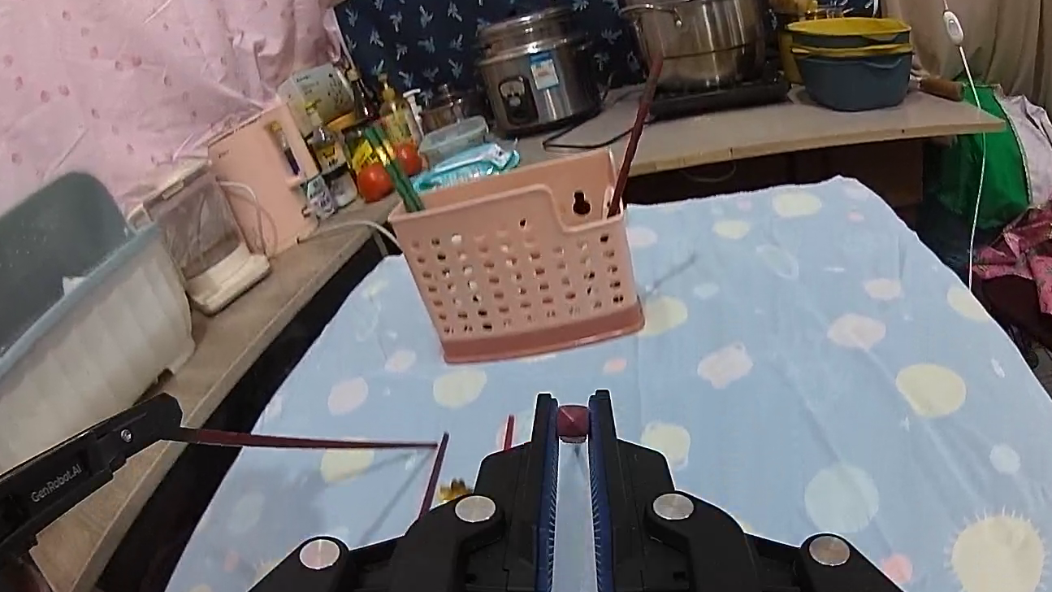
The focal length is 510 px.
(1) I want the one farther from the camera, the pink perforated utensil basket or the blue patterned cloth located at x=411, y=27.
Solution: blue patterned cloth
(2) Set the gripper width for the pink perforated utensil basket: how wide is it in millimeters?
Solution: 180
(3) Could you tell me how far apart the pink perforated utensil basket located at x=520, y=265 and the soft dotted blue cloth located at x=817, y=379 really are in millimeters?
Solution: 242
